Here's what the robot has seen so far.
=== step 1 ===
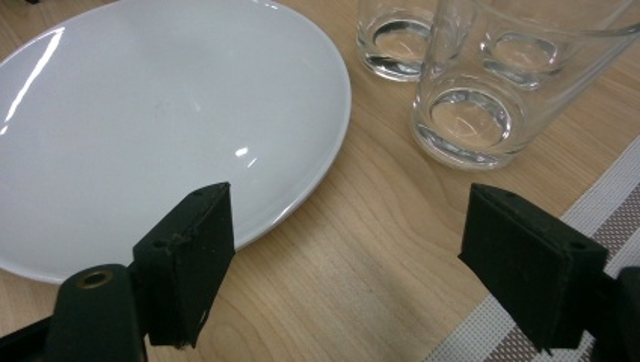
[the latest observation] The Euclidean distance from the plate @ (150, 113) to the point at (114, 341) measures 6.6 inches.
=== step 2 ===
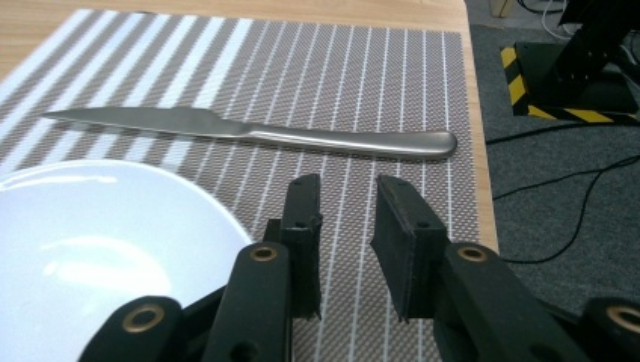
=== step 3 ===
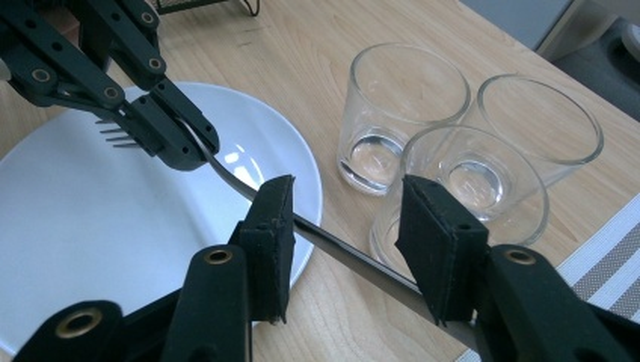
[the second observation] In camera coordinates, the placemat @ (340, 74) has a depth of 8.3 inches.
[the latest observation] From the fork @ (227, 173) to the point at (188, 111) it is 1.4 inches.
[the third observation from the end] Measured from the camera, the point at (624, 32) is 4.0 inches away.
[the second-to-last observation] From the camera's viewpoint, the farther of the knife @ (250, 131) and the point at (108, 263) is the knife @ (250, 131).
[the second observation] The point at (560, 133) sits 36.4 inches from the camera.
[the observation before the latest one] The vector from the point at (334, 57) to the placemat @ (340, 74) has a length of 0.7 inches.
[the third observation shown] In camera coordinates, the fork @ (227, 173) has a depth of 6.5 inches.
